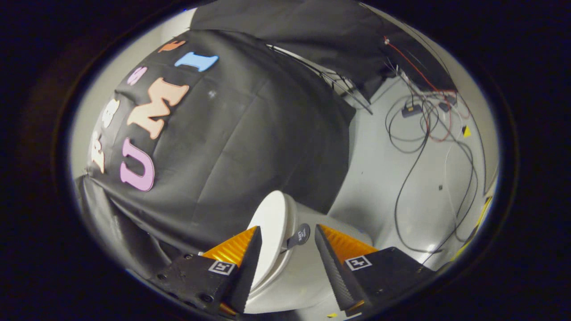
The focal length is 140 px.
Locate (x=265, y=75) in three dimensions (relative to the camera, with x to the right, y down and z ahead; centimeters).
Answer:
(-11.8, -50.4, 57.4)

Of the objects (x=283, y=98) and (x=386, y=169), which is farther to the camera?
(x=283, y=98)

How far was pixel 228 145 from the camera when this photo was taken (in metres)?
0.577

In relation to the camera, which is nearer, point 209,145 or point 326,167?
point 209,145

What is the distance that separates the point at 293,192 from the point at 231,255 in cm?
59.9

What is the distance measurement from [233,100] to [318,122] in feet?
1.409

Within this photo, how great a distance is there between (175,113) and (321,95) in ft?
2.544

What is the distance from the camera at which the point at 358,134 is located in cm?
78.4

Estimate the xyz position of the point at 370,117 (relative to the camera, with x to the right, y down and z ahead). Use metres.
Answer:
(0.489, -0.320, 0.733)

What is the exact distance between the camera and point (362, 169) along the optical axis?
2.091 ft

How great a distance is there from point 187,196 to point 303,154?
61.4 cm

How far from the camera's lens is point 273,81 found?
589mm

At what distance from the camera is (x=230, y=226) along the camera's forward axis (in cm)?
60.5

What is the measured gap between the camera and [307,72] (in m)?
0.656

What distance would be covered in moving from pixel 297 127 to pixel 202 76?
2.017ft

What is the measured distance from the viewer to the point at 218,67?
1.701 ft

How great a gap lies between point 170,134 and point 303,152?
0.679 metres

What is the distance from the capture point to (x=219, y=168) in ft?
1.888

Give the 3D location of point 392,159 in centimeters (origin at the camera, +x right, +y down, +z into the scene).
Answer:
(42.5, -2.1, 48.0)

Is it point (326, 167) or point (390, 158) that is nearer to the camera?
point (390, 158)

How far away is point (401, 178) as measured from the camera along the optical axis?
1.312 feet
